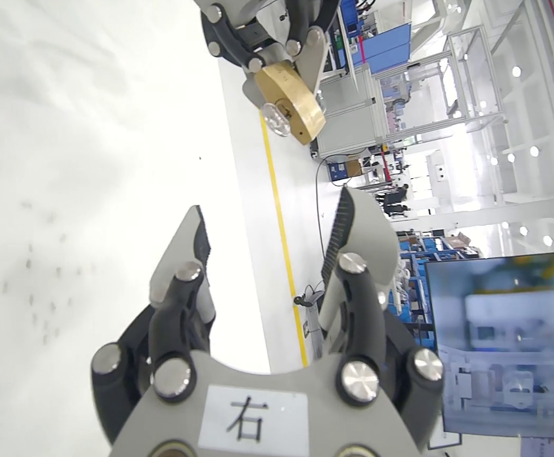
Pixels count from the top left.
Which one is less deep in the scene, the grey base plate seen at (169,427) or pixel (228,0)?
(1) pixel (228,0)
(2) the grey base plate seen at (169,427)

2

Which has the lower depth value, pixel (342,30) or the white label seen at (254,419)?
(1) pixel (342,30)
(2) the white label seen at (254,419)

2

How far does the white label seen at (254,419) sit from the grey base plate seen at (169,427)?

1.8 cm

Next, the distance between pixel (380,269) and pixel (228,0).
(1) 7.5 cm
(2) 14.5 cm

2

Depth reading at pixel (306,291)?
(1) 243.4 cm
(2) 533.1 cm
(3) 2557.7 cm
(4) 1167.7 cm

1

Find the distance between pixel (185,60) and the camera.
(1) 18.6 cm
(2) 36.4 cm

2

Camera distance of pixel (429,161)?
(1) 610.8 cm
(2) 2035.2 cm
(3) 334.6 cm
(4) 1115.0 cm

1

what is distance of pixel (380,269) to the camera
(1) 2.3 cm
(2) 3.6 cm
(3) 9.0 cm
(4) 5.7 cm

3

